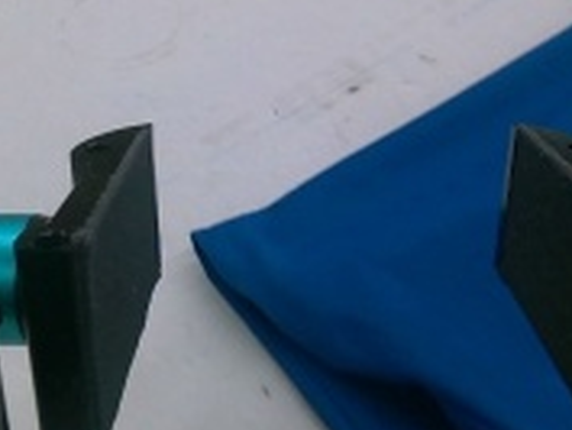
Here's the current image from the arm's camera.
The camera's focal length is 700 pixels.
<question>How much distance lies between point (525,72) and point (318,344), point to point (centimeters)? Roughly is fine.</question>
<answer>About 13 centimeters</answer>
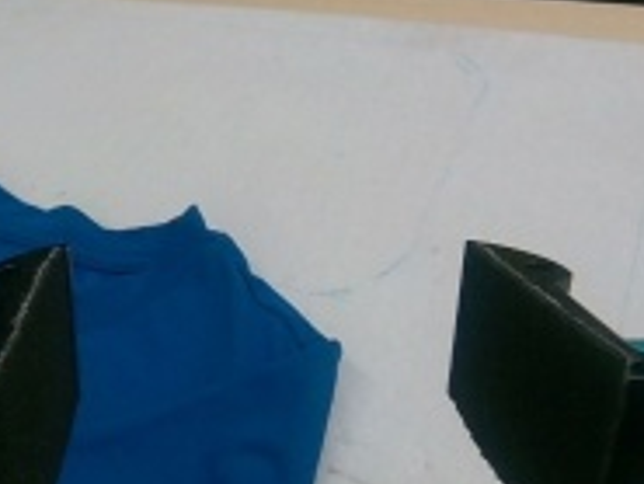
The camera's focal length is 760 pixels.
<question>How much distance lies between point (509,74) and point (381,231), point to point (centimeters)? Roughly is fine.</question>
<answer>About 12 centimeters</answer>
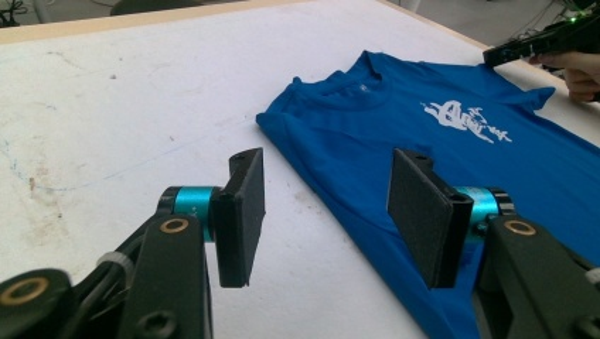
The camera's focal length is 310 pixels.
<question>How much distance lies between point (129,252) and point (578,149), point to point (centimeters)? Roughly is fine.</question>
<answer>About 43 centimeters</answer>
